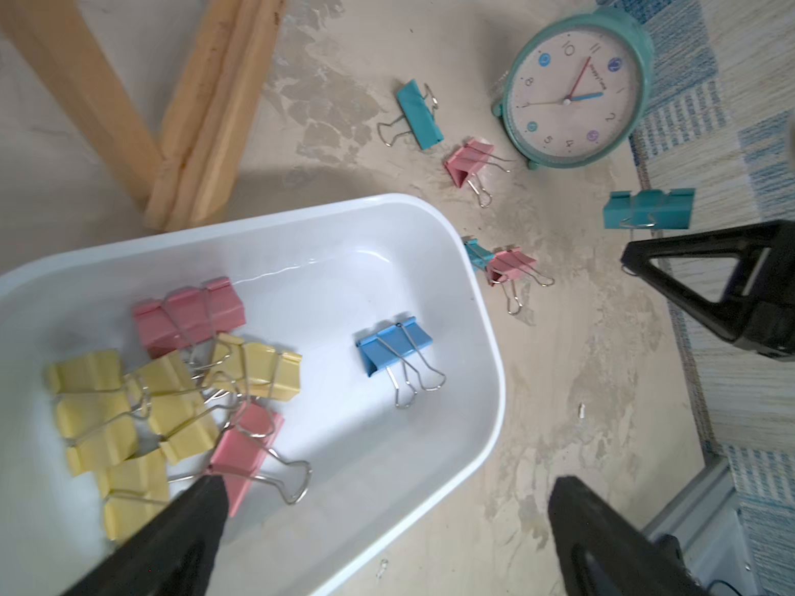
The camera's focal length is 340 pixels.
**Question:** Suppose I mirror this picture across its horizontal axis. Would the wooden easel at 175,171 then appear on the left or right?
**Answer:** left

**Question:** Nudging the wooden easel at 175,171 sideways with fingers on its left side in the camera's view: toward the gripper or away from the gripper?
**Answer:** toward the gripper

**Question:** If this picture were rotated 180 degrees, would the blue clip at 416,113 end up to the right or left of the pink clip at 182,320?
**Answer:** left

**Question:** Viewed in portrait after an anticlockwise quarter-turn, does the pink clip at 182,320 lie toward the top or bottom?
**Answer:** bottom

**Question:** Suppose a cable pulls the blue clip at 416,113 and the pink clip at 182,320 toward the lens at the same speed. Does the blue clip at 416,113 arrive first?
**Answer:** no

